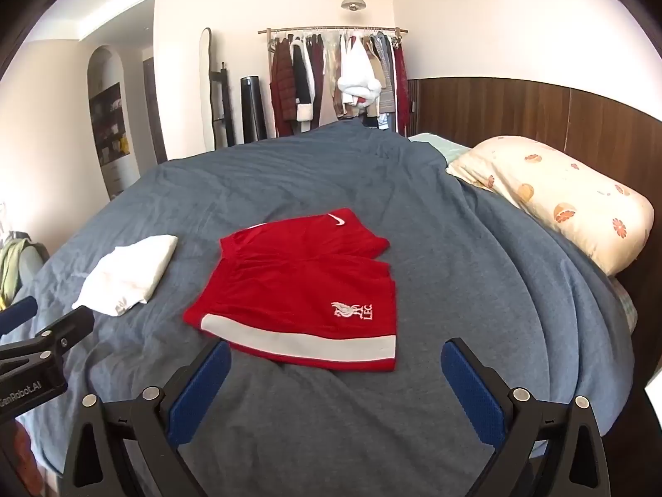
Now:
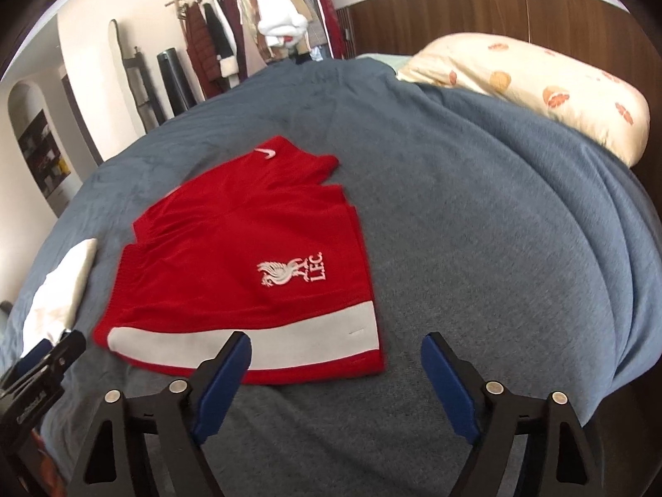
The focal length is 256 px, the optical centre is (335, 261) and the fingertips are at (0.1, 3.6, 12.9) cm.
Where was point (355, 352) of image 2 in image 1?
[380, 358]
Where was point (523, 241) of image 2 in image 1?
[490, 321]
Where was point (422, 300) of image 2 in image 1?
[420, 341]
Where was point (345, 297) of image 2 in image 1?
[381, 331]
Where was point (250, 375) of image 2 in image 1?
[316, 362]
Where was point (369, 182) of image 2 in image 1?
[406, 266]
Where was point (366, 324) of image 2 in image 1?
[390, 346]
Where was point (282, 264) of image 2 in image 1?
[347, 306]
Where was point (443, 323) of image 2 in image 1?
[428, 355]
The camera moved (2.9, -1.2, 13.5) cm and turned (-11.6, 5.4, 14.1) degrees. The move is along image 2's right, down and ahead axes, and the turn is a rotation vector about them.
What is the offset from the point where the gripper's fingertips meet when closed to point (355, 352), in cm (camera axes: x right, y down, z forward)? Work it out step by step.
In image 1: (380, 358)
Lens distortion: too large to triangulate
Depth by eye ≈ 13.2 cm
Right of the camera ≈ 1.1 cm
Down from the camera ≈ 5.0 cm
From the fingertips = (right, down, depth) − fingertips = (1.1, 5.0, 13.2) − (0.1, 3.6, 12.9) = (1.0, 1.4, 0.3) cm
If I closed now, would that point be between the fingertips? maybe
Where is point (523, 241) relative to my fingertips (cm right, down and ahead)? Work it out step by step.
In image 1: (490, 321)
Lens distortion: large, but it mostly cancels out here
With the camera's turn undone = (490, 321) rotated by (11.6, -5.4, -14.1) degrees = (460, 233)
Parallax in x = 460 − 523 = -63 px
Pixels from centre = 460 − 335 = 125 px
Depth = (focal length × move right − pixels from centre × move ahead) / parallax = (256 × 2.9 − 125 × 13.5) / (-63) = (742.4 − 1687.5) / (-63) = -945.1 / (-63) = 15.0 cm
Right of the camera ≈ 13.8 cm
Down from the camera ≈ -1.5 cm
From the fingertips = (right, down, depth) − fingertips = (13.8, -1.5, 15.0) − (0.1, 3.6, 12.9) = (13.7, -5.1, 2.1) cm
If I closed now, would that point be between the fingertips? no
